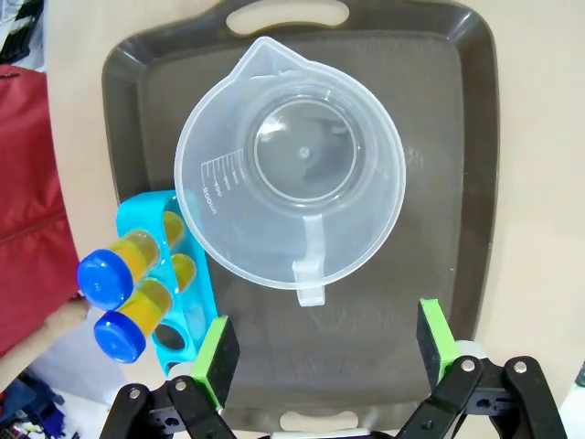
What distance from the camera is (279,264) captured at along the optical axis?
154mm

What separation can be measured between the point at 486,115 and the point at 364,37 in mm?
102

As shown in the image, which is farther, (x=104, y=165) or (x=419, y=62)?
(x=104, y=165)

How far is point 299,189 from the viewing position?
9.68 inches

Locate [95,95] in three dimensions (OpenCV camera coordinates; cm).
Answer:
(-17.4, -11.3, 23.8)

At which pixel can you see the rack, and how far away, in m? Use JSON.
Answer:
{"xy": [196, 283], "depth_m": 0.258}

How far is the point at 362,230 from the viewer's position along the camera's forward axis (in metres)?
0.16

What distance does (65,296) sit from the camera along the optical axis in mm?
369

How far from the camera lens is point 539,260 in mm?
251

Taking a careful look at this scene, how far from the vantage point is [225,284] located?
10.98 inches

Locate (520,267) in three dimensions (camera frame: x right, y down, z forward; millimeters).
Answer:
(207, 39, 255)

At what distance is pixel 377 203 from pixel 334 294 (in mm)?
134

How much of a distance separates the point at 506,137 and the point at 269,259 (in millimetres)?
210

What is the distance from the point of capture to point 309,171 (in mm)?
241

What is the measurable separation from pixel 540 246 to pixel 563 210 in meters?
0.04

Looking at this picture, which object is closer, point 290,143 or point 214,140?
point 214,140

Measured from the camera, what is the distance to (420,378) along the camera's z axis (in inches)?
11.79

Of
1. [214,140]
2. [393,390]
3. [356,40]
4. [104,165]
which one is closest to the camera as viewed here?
[214,140]
